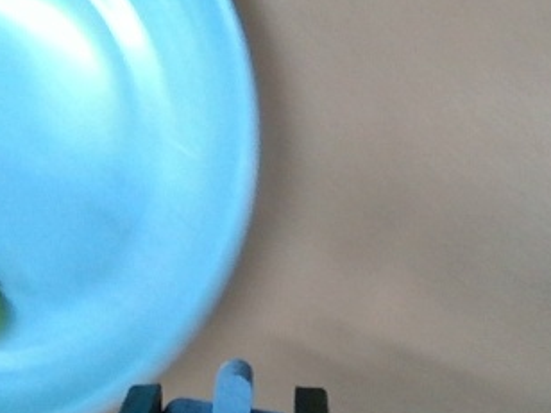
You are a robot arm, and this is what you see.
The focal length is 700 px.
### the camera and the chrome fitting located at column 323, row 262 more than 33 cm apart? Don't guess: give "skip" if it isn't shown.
skip

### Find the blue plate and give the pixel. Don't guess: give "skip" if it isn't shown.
column 210, row 22

